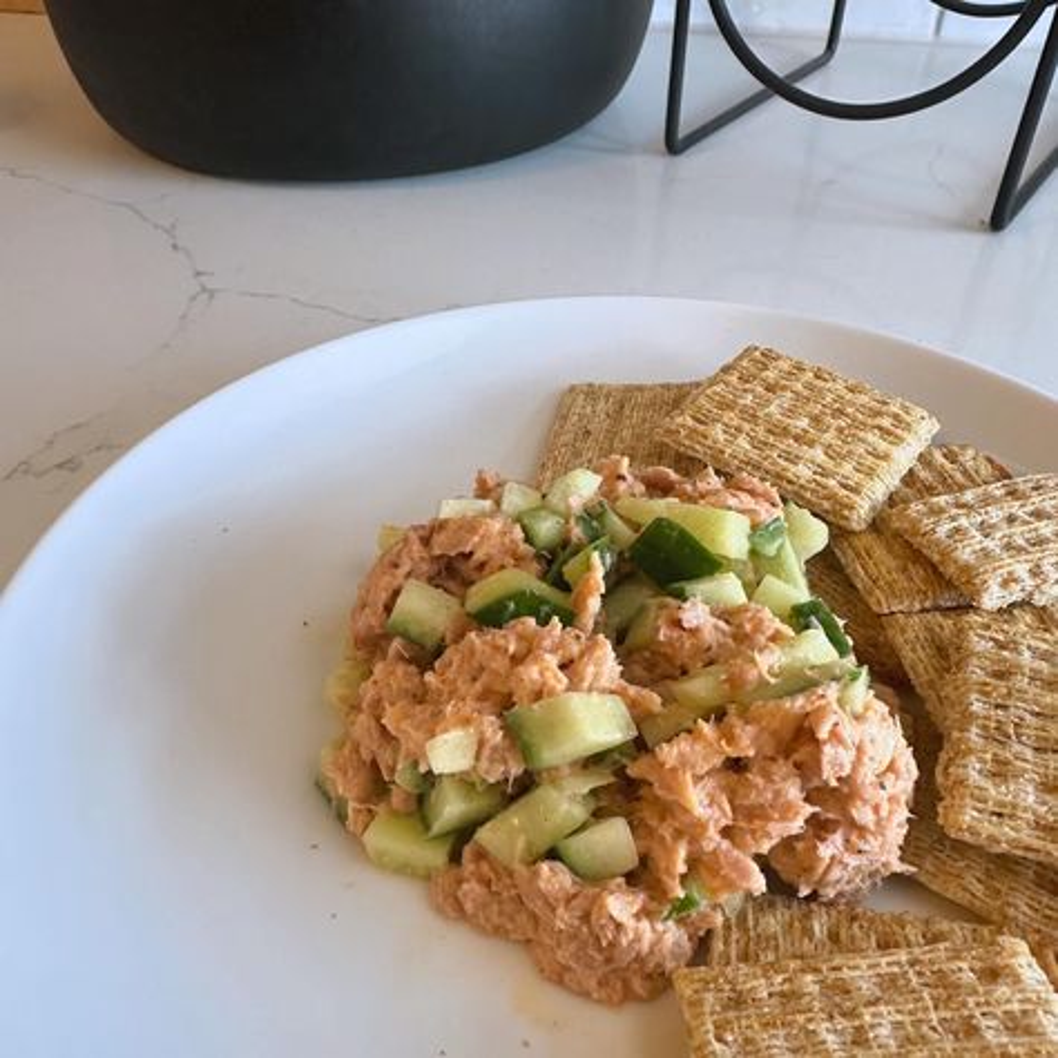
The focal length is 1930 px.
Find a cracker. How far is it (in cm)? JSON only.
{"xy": [824, 931], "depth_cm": 29.8}
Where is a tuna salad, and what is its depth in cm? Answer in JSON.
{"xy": [610, 719], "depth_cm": 29.8}
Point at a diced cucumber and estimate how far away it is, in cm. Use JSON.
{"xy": [570, 728], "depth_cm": 29.5}
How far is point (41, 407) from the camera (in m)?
0.420
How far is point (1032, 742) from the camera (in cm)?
31.2
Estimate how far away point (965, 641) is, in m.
0.328
